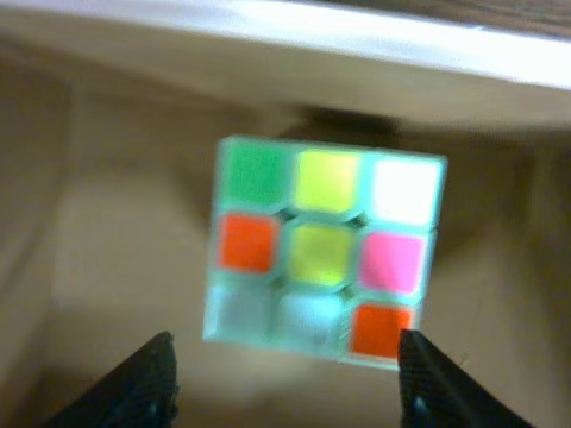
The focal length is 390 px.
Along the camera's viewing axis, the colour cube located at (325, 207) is 9.8 cm out.
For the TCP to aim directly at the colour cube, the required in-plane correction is 1.3 cm to the right and 3.1 cm up.
